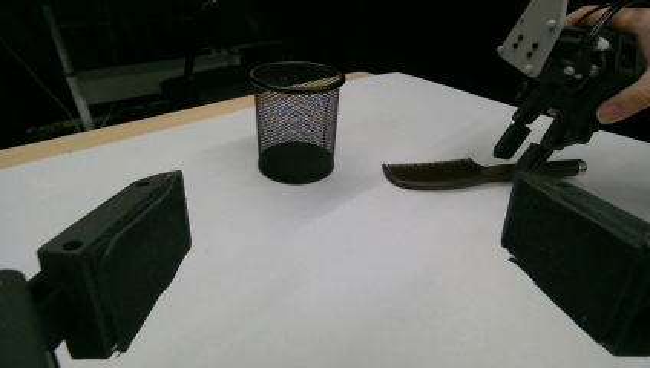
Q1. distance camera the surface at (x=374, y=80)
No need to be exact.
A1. about 25 inches

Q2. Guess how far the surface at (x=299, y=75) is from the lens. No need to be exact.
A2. about 14 inches

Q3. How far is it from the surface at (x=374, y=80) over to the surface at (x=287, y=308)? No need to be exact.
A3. about 21 inches

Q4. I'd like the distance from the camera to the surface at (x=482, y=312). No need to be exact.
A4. about 9 inches

